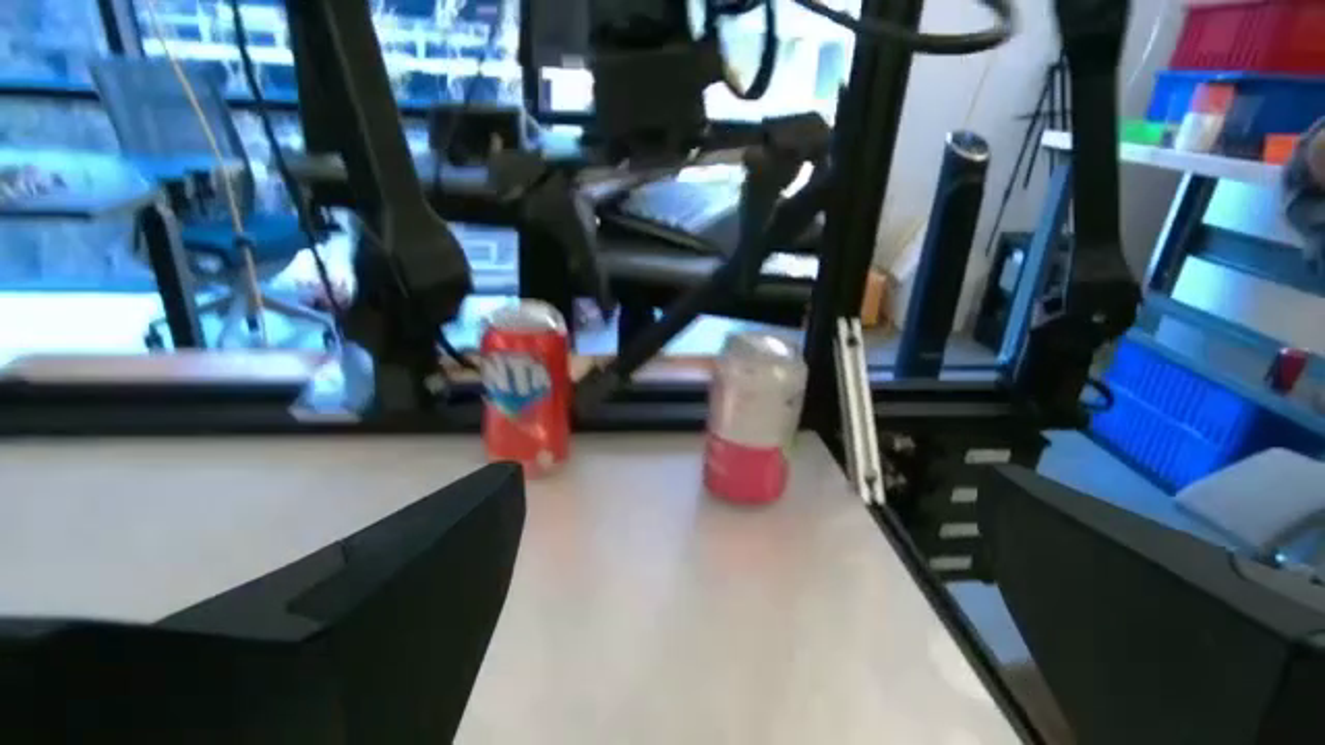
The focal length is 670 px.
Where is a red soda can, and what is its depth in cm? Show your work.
Location: (522, 348)
Edge pixels: (523, 301), (529, 474)
Span in pixels = sqrt((529 - 523)^2 + (474 - 301)^2) = 173 px
Real span: about 13.2 cm
Depth = focal length * real span / span in pixels = 670 * 13.2 / 173 = 51.1 cm
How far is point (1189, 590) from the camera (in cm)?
6.5
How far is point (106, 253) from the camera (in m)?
2.838
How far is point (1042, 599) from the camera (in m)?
0.088
